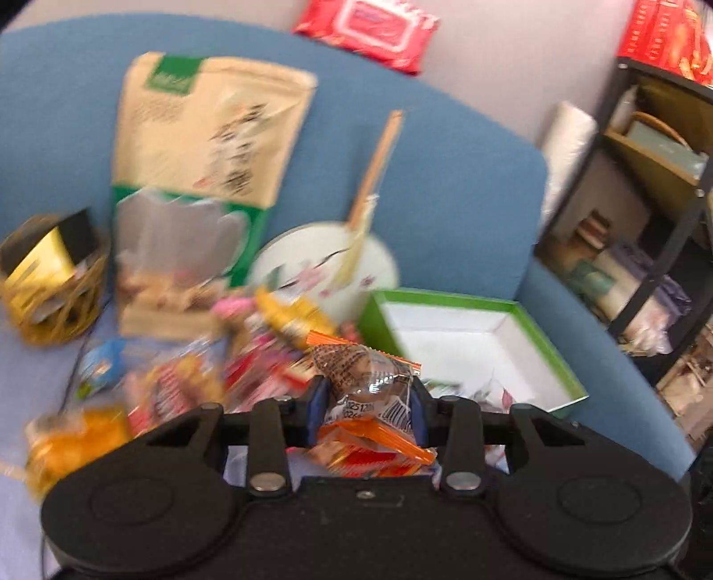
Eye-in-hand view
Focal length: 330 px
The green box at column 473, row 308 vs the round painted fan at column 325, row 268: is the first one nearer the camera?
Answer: no
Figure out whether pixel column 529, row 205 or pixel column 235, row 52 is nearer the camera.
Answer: Pretty sure it's pixel column 235, row 52.
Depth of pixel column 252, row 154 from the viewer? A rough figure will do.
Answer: I'd say 270mm.
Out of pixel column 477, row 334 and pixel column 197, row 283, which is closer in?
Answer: That's pixel column 197, row 283.
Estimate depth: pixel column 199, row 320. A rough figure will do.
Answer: 299mm or so.
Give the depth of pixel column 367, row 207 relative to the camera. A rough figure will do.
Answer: Around 354mm.
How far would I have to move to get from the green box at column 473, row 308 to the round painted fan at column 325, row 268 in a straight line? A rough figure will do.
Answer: I'd say 233mm.
